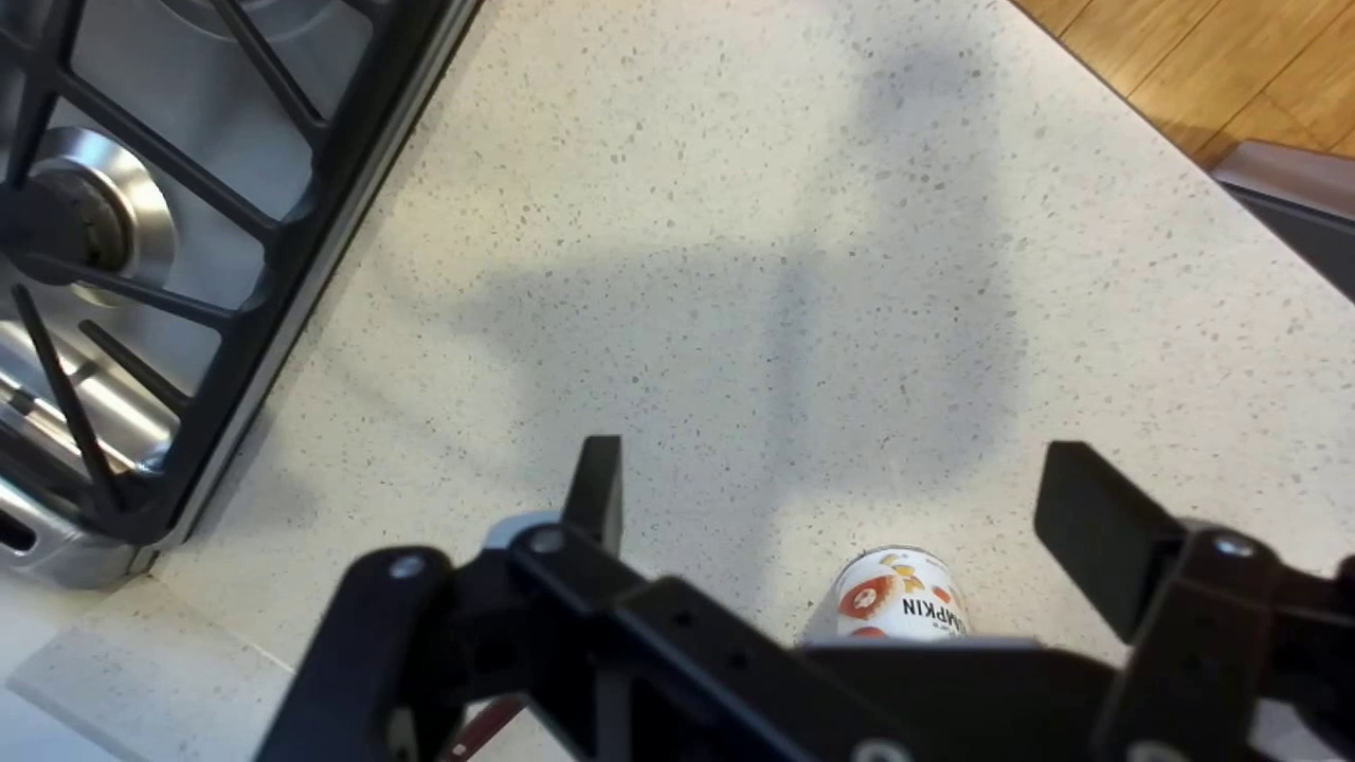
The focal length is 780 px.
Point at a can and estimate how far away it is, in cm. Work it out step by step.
Pixel: (896, 594)
Endpoints: (833, 593), (958, 593)
Size in the image = 958 - 833 = 125 px
True size ~ 6.9 cm
Distance from the camera = focal length * true size / size in the image = 780 * 6.9 / 125 = 43.1 cm
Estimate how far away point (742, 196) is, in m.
0.409
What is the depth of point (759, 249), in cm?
41.8
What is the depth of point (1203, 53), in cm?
115.8
